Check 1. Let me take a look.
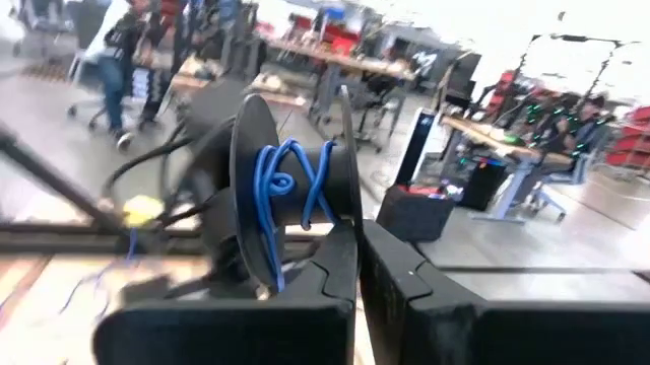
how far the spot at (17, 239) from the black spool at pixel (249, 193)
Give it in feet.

2.2ft

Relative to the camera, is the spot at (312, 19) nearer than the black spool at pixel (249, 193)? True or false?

False

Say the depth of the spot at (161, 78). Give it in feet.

6.2ft

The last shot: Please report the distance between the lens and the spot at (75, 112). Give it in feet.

10.4ft

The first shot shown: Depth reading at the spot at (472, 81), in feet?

11.7ft

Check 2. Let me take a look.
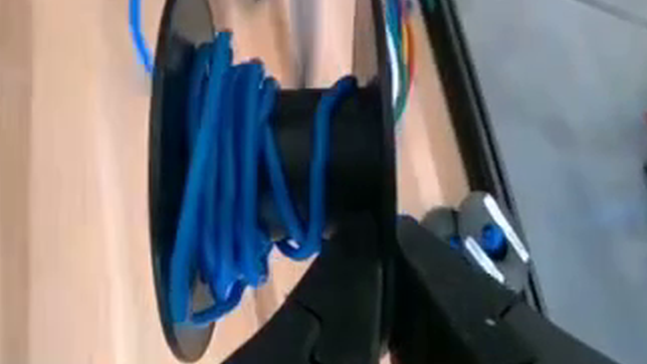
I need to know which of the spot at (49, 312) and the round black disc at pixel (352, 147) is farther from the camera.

The spot at (49, 312)

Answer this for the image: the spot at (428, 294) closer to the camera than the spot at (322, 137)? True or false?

True

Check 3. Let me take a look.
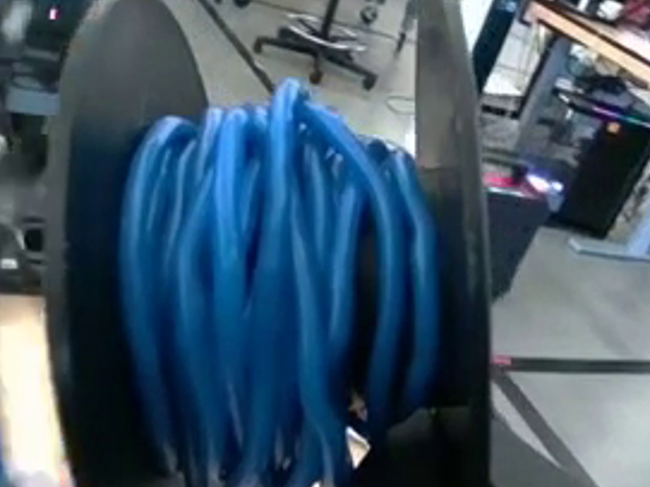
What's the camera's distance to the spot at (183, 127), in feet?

0.4ft

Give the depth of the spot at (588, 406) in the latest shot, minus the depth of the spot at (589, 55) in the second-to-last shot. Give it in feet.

-1.6ft

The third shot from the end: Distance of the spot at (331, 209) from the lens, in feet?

0.4ft

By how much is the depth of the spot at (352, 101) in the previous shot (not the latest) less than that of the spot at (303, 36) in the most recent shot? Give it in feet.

12.5ft

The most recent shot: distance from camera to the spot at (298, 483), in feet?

0.3ft

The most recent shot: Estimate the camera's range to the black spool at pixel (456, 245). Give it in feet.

0.3ft

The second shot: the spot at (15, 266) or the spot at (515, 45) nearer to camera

The spot at (15, 266)

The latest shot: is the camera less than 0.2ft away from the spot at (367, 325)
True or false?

False

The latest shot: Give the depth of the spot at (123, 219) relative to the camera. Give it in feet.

0.3ft

